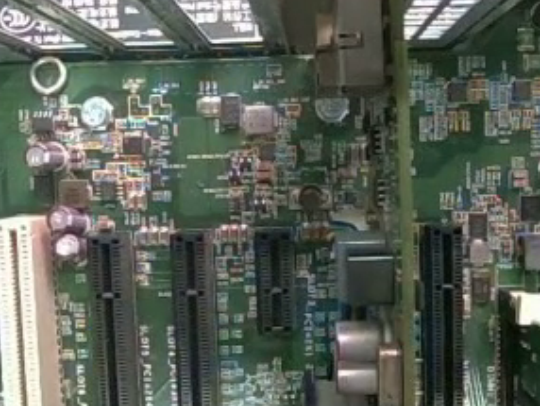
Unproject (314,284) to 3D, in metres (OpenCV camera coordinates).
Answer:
(0.011, 0.020, 0.186)

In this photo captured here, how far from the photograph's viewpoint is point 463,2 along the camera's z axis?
0.425 feet

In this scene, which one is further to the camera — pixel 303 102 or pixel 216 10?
pixel 303 102

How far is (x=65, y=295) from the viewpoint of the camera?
18.8 centimetres

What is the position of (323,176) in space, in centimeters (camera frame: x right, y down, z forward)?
(1.3, -0.6, 18.5)

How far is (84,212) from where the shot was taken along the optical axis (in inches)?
7.40

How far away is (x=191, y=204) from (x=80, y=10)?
6.2 cm

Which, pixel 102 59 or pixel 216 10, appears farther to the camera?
pixel 102 59

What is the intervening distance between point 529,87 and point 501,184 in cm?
2.4

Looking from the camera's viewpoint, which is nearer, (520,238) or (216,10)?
(216,10)

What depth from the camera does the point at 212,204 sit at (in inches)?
7.34

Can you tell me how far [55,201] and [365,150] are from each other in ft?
0.257

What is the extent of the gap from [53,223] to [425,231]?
0.090 m

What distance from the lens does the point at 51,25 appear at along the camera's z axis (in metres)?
0.152

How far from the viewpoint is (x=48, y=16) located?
0.143 metres

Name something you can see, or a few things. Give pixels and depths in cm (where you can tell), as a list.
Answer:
- motherboard (229, 187): 18.6 cm
- gpu (359, 338)

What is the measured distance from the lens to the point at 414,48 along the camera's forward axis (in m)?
0.181

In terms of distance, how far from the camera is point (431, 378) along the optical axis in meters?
0.180
